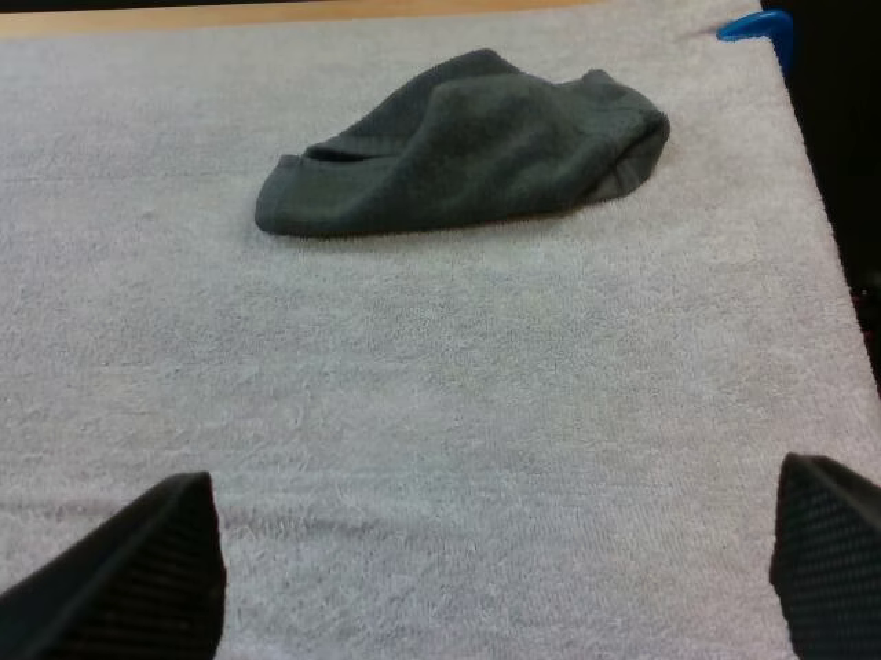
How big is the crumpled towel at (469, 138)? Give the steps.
Physical size ~ 25.0 cm
Opposite edges: (275, 166), (661, 111)
Size in the image = sqrt((661 - 275)**2 + (166 - 111)**2) = 390 px
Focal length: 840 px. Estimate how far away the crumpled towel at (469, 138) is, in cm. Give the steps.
Depth = focal length * physical size / size in the image = 840 * 25.0 / 390 = 53.8 cm
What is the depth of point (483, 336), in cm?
45.9
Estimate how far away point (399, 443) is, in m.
0.419
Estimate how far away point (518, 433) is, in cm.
41.3
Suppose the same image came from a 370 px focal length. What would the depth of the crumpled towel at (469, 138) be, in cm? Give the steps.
Depth = focal length * physical size / size in the image = 370 * 25.0 / 390 = 23.7 cm
